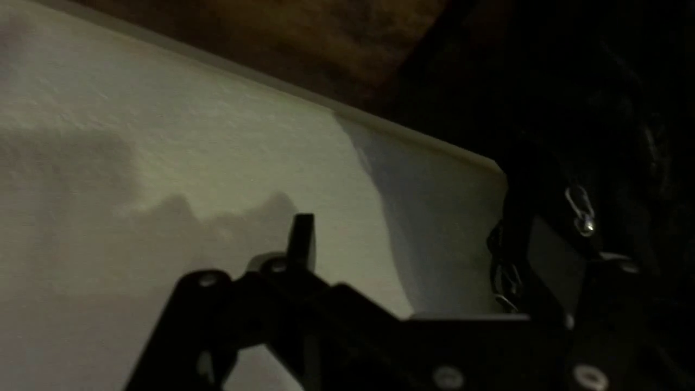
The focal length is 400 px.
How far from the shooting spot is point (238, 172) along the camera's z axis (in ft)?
1.229

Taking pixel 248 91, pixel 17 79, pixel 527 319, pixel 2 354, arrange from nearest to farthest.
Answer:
pixel 527 319
pixel 2 354
pixel 17 79
pixel 248 91

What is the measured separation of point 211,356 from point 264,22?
34.1 cm

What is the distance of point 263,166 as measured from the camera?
15.25 inches

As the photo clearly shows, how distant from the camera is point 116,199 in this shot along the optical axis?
12.50 inches

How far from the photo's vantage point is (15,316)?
26.8cm

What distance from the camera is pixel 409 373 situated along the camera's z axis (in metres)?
0.069

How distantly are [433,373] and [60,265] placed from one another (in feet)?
1.039

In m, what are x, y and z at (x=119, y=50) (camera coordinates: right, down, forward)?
(-0.209, -0.133, 0.362)

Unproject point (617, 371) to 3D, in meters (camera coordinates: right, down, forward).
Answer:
(0.047, 0.031, 0.070)

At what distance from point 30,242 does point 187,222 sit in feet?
0.345

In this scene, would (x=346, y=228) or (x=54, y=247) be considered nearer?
(x=54, y=247)

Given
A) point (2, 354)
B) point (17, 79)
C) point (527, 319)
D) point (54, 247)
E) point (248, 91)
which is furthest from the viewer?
point (248, 91)

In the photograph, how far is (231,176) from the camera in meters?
0.371

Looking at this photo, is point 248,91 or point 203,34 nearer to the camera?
point 203,34

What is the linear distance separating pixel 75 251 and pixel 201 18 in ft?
0.732

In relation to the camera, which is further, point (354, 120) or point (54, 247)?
point (354, 120)

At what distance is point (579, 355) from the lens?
0.073 m

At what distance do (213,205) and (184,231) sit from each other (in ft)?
0.115

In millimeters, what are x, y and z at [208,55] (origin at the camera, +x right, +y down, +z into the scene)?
(-136, -137, 386)

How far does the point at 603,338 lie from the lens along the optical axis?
79 millimetres

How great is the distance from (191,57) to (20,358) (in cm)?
27.6

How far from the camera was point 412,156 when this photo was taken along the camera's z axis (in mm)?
445
